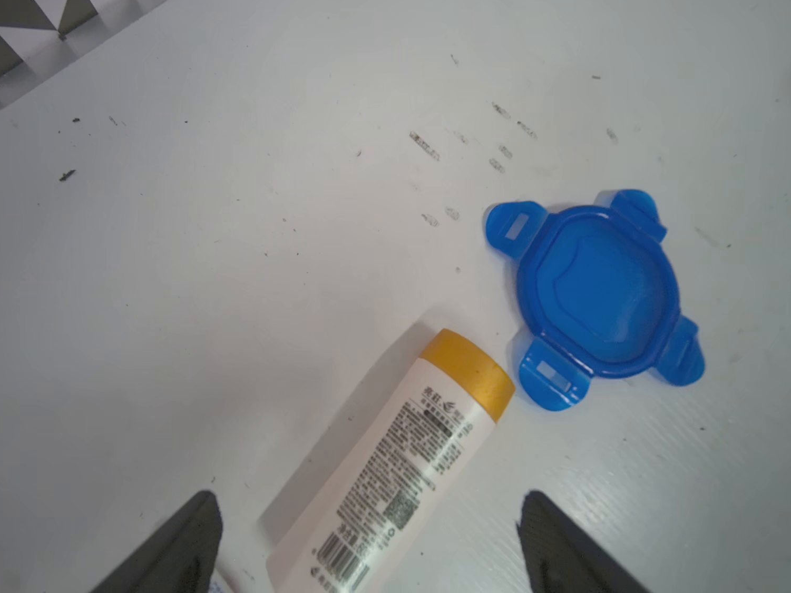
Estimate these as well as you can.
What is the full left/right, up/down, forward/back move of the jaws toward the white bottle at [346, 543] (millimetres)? left 4 millimeters / down 51 millimeters / forward 19 millimeters
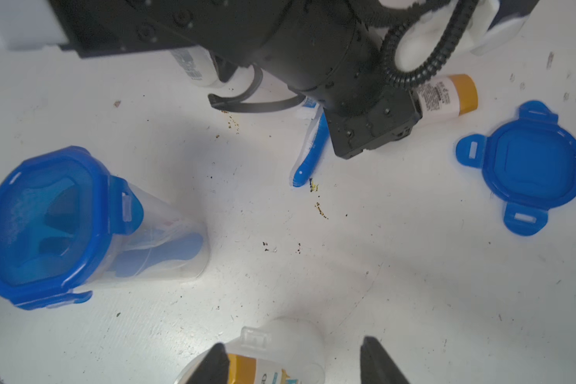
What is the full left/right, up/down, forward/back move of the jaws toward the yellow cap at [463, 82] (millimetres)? right 177 millimeters / up 76 millimeters / forward 220 millimeters
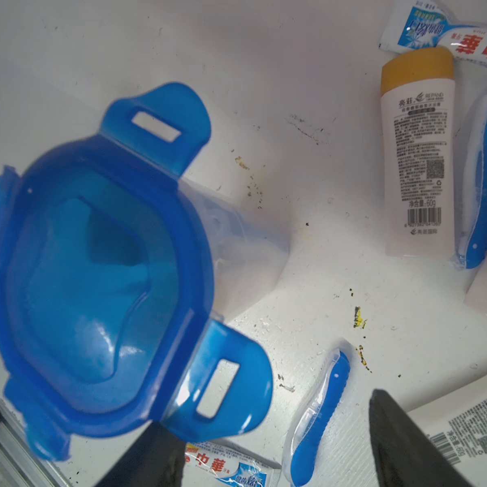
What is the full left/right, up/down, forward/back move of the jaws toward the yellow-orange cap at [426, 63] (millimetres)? right 98 millimeters / up 112 millimeters / forward 136 millimeters
